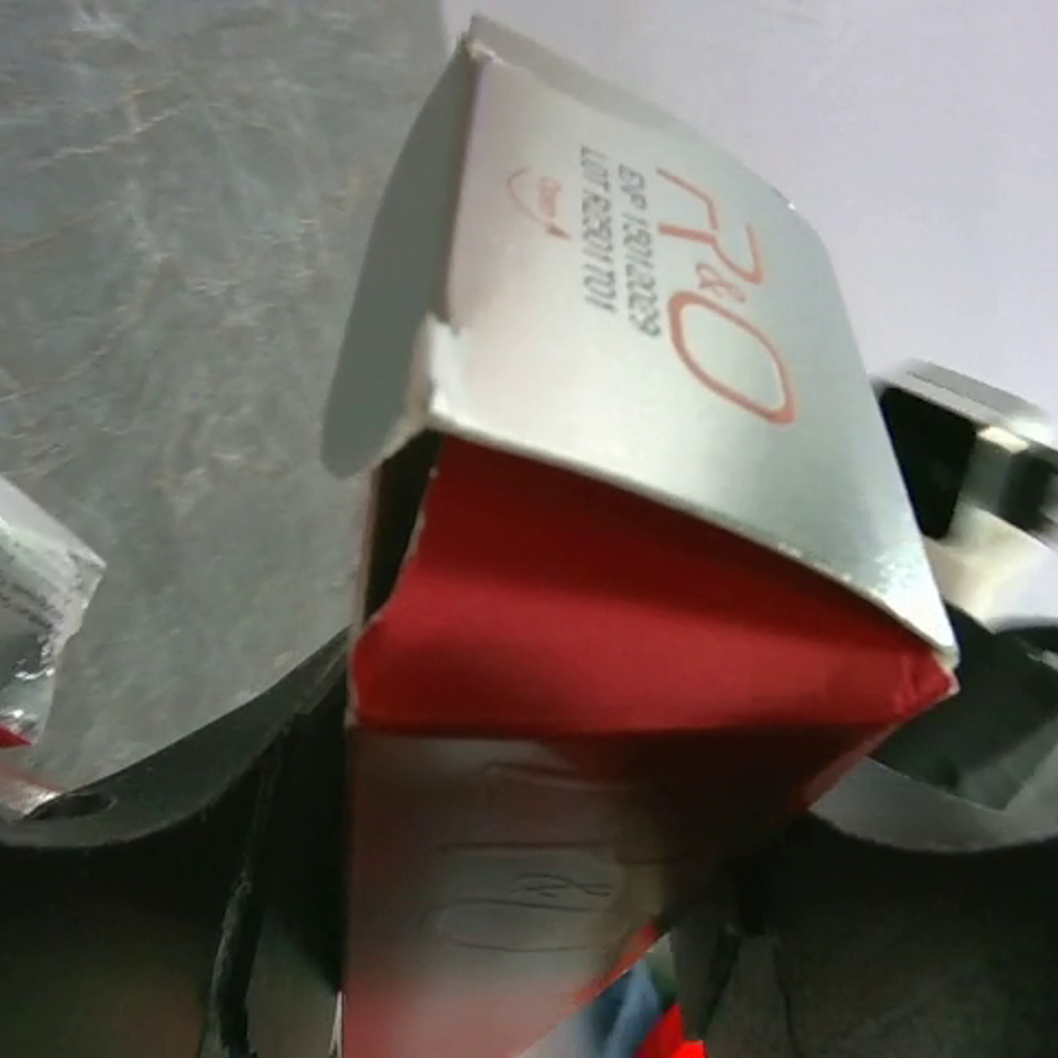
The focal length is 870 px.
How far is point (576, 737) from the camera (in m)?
0.06
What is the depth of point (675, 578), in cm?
6.2
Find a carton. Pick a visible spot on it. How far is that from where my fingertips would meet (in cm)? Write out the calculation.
Where the fingertips would meet: pixel (507, 641), depth: about 14.9 cm
Carton: pixel (653, 607), depth: about 6.2 cm
Forward = object depth - fingertip depth = 6.2 - 14.9 = -8.7 cm
Right of the fingertips: about 1.1 cm
Down from the fingertips: about -1.3 cm
Straight-line distance = sqrt(forward^2 + right^2 + down^2) = sqrt((-8.7)^2 + 1.1^2 + (-1.3)^2) = 8.9 cm
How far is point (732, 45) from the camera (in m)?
0.69
